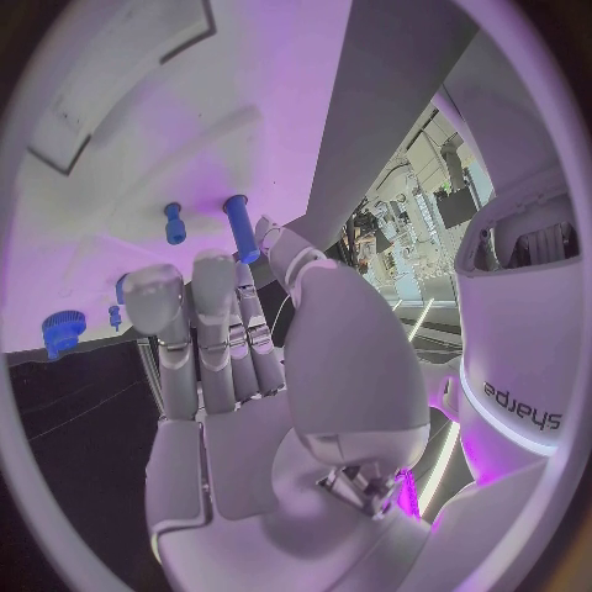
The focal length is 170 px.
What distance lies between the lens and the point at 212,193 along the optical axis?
10.6cm

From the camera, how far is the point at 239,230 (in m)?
0.119

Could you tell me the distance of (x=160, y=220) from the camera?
9.3cm

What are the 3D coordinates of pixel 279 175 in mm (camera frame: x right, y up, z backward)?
(-10, 85, -133)

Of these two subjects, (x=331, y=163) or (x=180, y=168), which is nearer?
(x=180, y=168)

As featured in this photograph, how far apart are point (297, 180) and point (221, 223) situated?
3.30 inches

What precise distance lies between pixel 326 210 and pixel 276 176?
6.42 inches

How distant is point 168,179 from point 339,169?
17.8cm

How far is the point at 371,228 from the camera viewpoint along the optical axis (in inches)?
96.22

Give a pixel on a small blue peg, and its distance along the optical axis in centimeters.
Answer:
[241, 230], 11.9 centimeters

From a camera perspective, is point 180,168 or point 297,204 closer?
point 180,168

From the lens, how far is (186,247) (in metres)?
0.143

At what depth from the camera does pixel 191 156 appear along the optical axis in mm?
71

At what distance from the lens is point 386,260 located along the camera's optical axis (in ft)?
9.979

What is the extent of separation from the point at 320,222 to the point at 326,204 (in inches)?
2.57

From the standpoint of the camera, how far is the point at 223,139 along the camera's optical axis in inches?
2.95

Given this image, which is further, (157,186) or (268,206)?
(268,206)

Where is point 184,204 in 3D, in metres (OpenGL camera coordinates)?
(-0.074, 0.051, -0.096)
